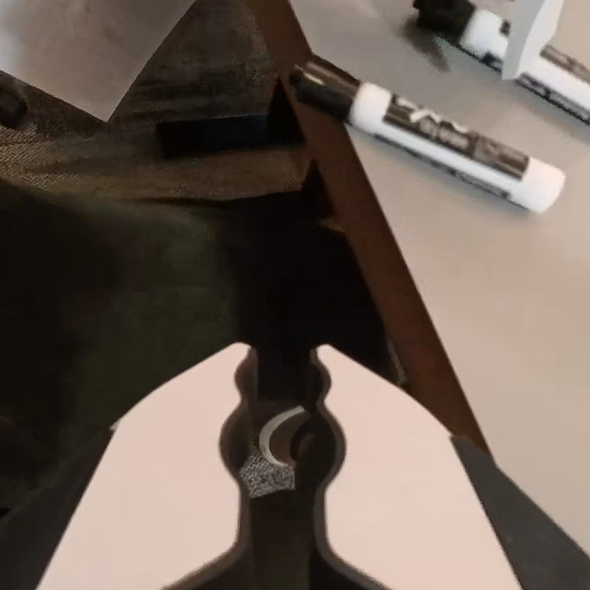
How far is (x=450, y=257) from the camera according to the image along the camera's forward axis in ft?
0.691

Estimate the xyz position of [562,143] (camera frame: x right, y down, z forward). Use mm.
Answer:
(130, -70, 263)

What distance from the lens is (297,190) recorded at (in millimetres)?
1122

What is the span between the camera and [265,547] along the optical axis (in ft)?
0.619

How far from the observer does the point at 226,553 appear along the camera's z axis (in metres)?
0.066

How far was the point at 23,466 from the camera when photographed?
0.706ft

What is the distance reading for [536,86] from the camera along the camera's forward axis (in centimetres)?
26.5

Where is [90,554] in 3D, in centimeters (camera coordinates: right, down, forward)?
(-3.0, 3.8, 6.5)

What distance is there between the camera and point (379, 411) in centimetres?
10.1

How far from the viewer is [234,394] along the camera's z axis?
0.104 metres

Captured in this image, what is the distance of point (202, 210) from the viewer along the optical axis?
0.312 meters

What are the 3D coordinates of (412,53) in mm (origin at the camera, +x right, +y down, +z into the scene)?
(55, -111, 263)
